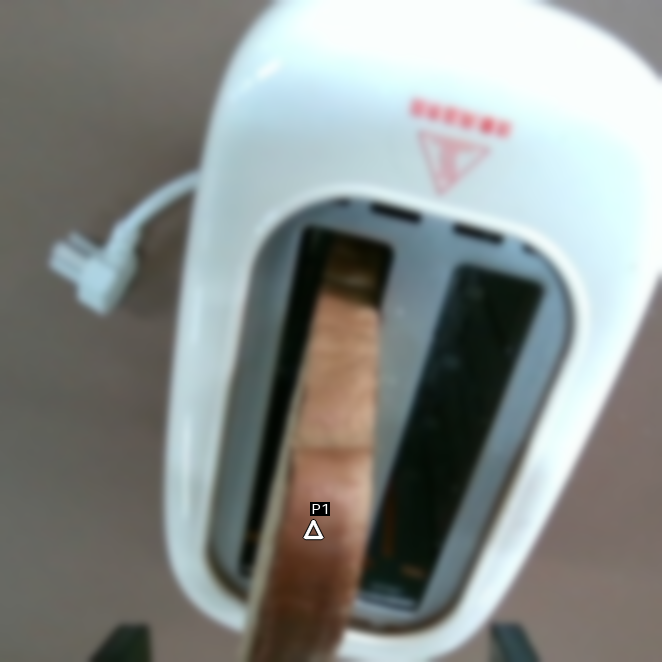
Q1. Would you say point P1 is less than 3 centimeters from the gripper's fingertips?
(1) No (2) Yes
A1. (1)

